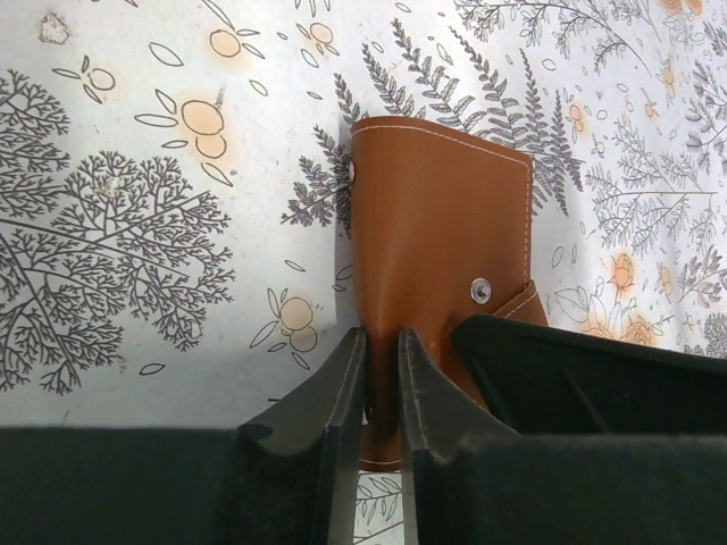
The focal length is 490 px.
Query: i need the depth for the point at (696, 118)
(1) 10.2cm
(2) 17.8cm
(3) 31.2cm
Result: 3
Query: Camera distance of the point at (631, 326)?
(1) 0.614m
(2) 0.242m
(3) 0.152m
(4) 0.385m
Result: 2
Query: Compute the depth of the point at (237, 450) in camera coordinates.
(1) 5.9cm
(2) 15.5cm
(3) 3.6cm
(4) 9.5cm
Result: 3
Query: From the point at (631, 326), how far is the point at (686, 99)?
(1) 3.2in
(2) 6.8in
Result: 2
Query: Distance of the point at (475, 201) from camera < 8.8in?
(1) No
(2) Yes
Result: 2
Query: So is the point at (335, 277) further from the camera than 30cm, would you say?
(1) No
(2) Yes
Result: 1
